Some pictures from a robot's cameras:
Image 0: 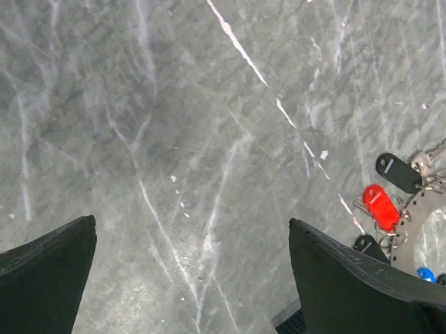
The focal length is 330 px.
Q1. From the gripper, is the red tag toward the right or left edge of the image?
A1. Right

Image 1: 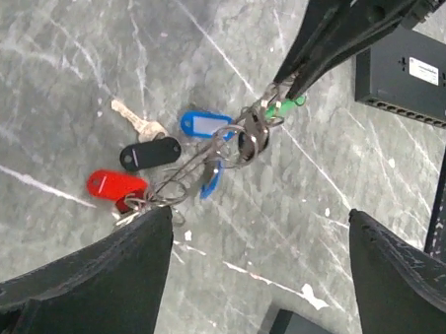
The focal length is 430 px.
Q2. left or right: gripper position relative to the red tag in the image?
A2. Right

